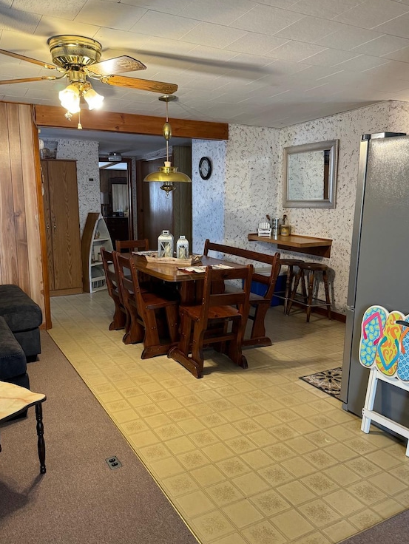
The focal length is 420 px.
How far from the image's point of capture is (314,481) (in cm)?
210

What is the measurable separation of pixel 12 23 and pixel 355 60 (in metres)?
2.20

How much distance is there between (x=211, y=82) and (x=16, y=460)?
10.0ft

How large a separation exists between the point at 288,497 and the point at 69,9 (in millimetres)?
2636

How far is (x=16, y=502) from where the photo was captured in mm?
1897

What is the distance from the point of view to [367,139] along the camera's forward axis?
98.4 inches

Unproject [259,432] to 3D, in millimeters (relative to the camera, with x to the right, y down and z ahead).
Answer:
(330, 960, 2520)

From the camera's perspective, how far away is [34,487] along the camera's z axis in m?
2.00

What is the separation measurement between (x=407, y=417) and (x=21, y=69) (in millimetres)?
3512

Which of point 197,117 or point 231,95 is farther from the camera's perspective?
point 197,117

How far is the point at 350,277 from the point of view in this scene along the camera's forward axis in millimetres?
2672

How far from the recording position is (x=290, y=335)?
429 centimetres

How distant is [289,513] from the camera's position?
188 cm

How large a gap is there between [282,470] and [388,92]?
3376 millimetres

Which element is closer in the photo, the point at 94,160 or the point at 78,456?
the point at 78,456

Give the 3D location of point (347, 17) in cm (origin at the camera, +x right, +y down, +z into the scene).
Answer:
(76, -136, 226)

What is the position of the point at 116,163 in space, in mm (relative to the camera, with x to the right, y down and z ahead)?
(-2050, -2523, 9719)

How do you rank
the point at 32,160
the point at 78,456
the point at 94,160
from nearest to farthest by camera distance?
the point at 78,456, the point at 32,160, the point at 94,160

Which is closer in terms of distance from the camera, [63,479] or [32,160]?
[63,479]

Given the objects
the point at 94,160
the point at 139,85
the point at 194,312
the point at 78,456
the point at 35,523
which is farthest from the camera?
the point at 94,160

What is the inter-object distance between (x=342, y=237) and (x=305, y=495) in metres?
3.34

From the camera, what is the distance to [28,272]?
4.41m

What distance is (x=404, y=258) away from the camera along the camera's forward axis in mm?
2355
